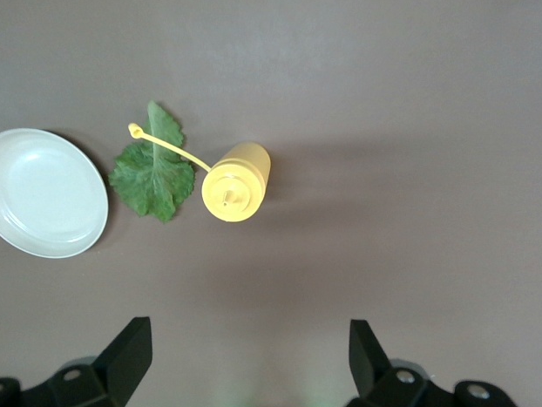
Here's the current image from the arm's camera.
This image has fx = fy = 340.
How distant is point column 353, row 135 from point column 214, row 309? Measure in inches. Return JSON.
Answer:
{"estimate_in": 14.3}
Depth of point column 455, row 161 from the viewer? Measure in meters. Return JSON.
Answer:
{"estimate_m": 0.483}
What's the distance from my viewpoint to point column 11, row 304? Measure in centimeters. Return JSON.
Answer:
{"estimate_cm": 58.8}
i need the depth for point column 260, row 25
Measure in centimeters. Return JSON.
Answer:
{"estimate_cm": 44.2}
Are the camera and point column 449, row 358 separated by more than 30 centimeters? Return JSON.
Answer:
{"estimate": true}
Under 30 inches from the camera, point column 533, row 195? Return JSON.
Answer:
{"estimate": true}
